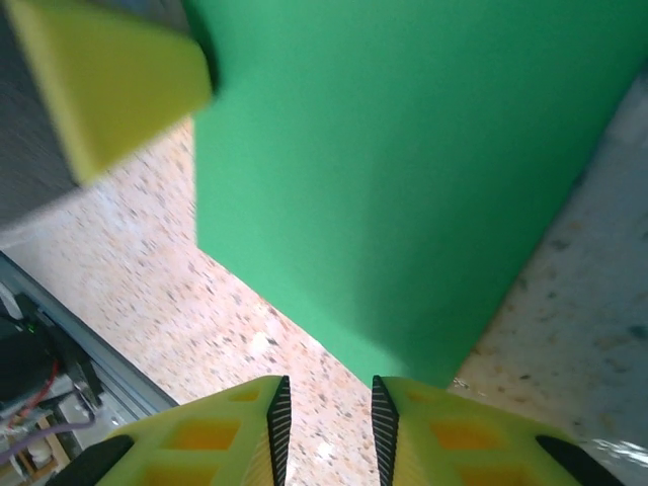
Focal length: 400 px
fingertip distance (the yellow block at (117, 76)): 8.3 cm
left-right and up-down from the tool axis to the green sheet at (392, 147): right 1.2 cm, up 5.5 cm
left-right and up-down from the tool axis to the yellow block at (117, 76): left 4.4 cm, up 6.8 cm
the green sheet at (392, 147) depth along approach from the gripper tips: 1.0 cm
